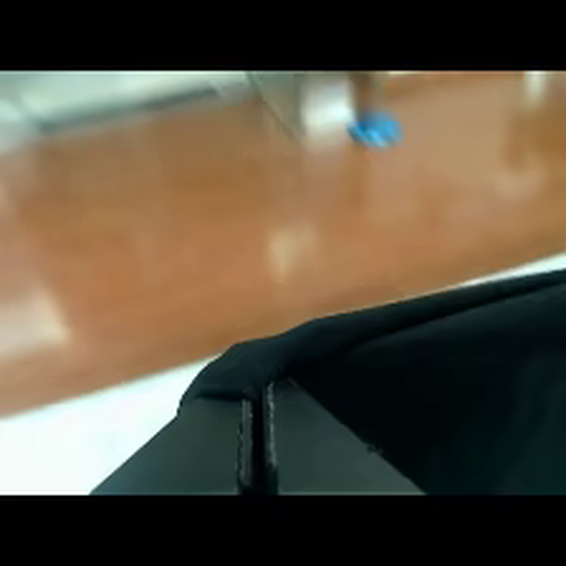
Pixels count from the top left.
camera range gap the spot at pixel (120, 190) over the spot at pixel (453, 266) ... 232 millimeters
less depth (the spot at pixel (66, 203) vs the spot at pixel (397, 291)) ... the spot at pixel (397, 291)
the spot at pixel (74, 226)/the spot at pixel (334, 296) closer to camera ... the spot at pixel (334, 296)
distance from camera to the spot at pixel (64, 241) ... 1182 millimeters
